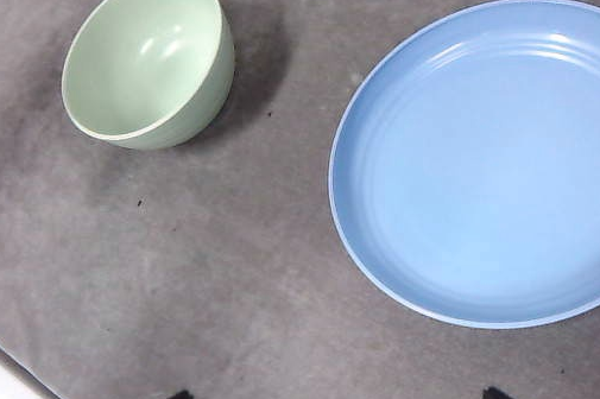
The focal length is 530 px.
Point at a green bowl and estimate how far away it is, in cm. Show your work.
Position in the image: (146, 78)
Opposite edges: (63, 72), (232, 72)
Apparent size = 232 - 63 = 169 px
Physical size: about 13.1 cm
Distance from the camera = focal length * physical size / apparent size = 530 * 13.1 / 169 = 41.1 cm
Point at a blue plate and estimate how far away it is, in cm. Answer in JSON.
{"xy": [519, 152], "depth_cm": 32.3}
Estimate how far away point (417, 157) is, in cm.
34.5
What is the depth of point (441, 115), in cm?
34.7
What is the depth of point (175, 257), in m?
0.391
